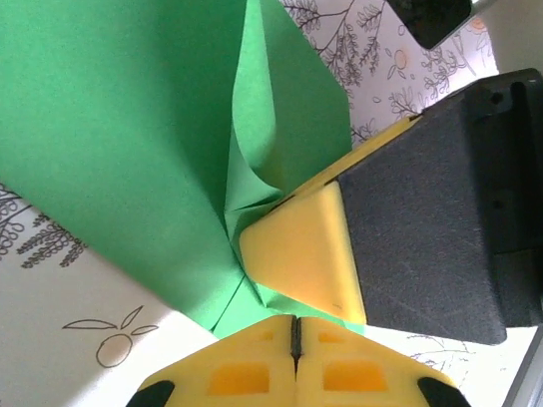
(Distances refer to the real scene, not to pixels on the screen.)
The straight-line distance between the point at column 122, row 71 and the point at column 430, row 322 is 97 millimetres.
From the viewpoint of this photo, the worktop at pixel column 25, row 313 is 87 millimetres away.
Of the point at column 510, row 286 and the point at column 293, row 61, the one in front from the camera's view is the point at column 510, row 286.
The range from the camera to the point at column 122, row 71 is 98 millimetres.
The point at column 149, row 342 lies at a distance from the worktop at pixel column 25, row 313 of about 30 millimetres.
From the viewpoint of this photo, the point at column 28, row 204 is 86 millimetres away.
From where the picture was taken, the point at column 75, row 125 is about 91 millimetres away.
